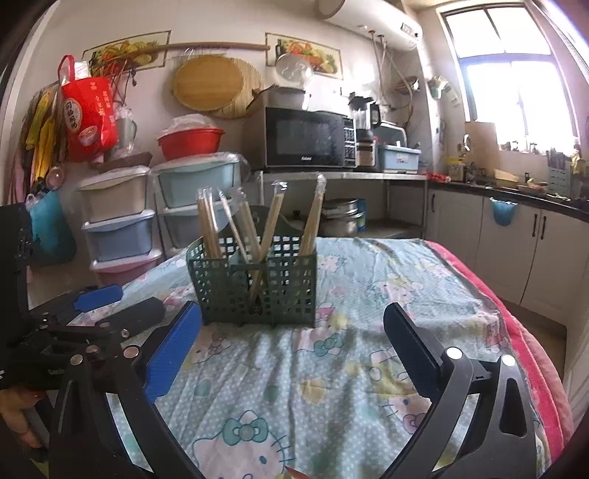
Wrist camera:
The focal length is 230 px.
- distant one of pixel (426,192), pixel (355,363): pixel (426,192)
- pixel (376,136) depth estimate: 126.6 cm
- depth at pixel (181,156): 75.2 cm
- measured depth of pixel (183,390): 18.4 cm
